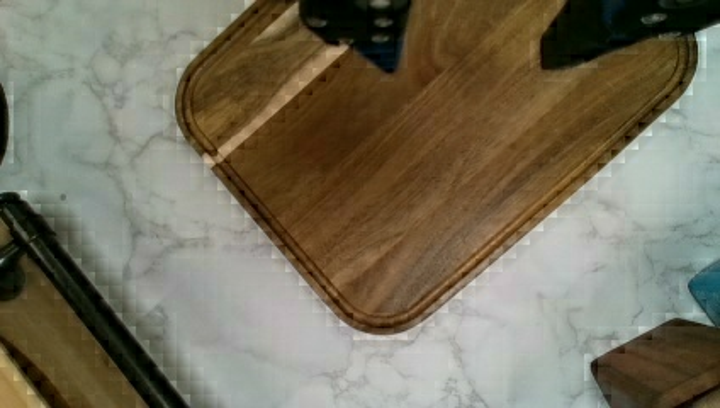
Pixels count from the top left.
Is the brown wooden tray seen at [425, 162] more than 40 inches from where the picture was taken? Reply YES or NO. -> NO
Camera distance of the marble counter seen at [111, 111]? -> 497 millimeters
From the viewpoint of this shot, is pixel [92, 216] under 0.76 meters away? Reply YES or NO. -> YES
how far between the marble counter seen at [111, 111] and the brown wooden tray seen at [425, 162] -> 300 millimeters
